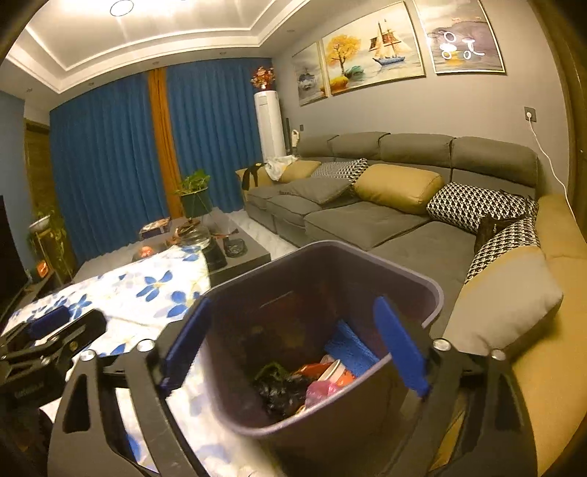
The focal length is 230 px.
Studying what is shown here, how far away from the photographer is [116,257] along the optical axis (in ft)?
7.41

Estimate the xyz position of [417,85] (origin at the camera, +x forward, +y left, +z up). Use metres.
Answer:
(1.271, -0.991, 1.219)

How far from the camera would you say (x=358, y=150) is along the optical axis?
1.88m

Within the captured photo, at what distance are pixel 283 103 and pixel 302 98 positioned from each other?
0.54 metres

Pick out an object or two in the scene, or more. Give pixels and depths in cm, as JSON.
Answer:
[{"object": "trash bin", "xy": [421, 289], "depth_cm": 20.4}]

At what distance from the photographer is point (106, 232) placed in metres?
2.39

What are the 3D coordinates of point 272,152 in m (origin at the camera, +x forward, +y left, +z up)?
(3.048, 0.282, 1.236)

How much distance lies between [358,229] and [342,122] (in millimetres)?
1598

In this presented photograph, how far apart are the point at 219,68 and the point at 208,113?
767 mm

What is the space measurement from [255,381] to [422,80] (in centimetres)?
203.0

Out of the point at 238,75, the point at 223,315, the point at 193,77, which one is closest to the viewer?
the point at 223,315

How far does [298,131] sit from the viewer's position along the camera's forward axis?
297.7 centimetres

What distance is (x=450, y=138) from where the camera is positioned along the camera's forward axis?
114.6 cm

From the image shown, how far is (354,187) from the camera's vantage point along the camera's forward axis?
1668 millimetres

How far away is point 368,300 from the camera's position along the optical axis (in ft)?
0.97

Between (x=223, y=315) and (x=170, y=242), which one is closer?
(x=223, y=315)

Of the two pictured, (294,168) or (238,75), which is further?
(238,75)

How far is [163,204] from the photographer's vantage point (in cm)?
275.6
